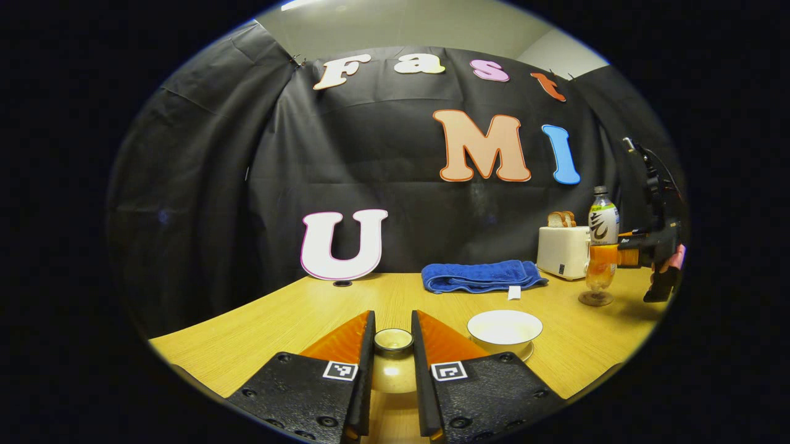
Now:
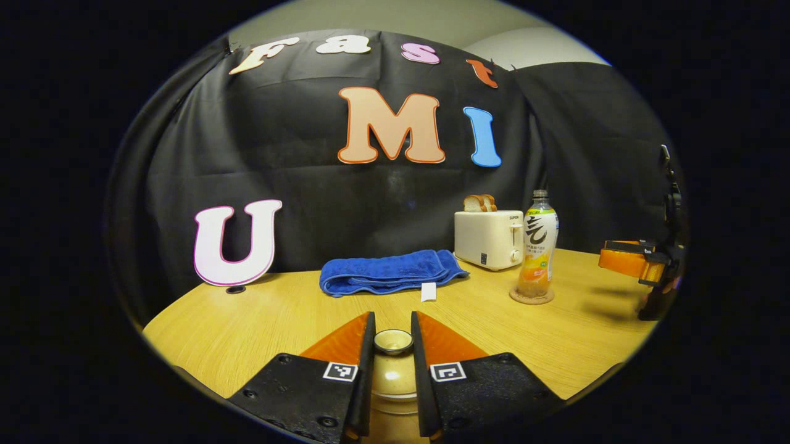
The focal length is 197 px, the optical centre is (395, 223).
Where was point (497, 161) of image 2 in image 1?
[577, 179]
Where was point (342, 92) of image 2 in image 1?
[435, 115]
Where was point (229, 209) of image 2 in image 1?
[339, 215]
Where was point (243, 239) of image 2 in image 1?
[351, 241]
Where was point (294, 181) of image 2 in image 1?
[397, 194]
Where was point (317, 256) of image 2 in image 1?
[417, 260]
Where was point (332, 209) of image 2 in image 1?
[434, 221]
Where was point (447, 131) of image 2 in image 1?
[530, 150]
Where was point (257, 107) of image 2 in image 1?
[356, 126]
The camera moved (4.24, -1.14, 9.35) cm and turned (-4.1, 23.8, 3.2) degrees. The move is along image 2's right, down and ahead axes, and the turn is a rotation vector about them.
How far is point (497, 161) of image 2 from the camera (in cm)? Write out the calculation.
Match in image 1: (577, 179)
Lens distortion: too large to triangulate
Estimated depth: about 80.7 cm
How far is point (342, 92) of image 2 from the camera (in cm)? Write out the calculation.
Match in image 1: (435, 115)
Lens distortion: too large to triangulate
Estimated depth: about 53.0 cm
